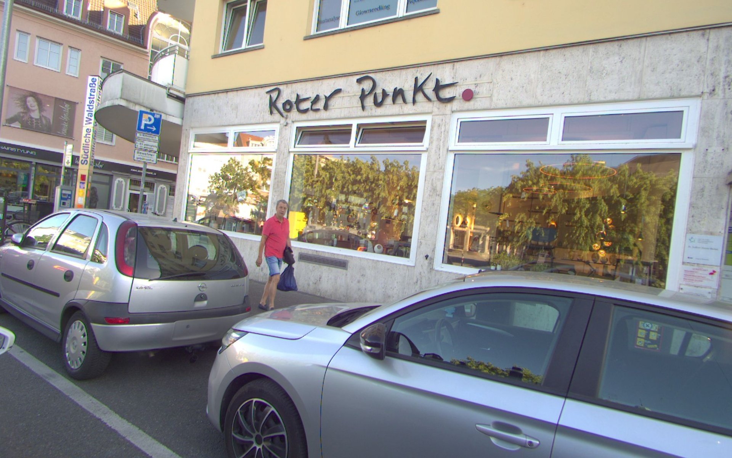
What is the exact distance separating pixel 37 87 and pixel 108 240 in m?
25.8

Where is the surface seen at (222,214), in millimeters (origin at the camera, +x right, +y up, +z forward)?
(-3706, 616, 9598)

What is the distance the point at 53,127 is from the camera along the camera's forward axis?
21891 millimetres

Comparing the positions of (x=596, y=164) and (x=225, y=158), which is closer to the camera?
(x=596, y=164)

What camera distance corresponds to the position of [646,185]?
388 inches

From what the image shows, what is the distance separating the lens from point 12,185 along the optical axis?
25408 mm

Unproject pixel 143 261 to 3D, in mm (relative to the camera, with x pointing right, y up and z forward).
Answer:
(-1927, -180, 3230)

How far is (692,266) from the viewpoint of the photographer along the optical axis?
4725 millimetres

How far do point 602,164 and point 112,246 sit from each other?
6.77 metres

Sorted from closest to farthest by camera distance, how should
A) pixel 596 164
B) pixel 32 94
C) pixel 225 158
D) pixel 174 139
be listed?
pixel 596 164
pixel 225 158
pixel 174 139
pixel 32 94

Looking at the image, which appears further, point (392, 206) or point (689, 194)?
point (392, 206)

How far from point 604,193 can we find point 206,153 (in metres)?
12.2

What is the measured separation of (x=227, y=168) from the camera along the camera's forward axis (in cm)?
1117

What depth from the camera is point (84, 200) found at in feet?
50.8

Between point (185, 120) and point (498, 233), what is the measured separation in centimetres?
940

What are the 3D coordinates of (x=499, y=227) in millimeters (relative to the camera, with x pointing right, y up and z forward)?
(3987, 339, 11386)

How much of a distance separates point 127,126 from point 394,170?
8.15 meters

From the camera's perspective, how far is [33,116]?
21288 millimetres

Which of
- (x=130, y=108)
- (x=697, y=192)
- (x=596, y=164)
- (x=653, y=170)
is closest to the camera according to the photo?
(x=697, y=192)

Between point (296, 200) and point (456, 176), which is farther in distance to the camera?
point (296, 200)

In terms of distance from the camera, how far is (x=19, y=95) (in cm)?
2087

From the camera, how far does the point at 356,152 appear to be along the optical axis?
732 cm

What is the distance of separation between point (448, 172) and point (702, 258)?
11.6 ft
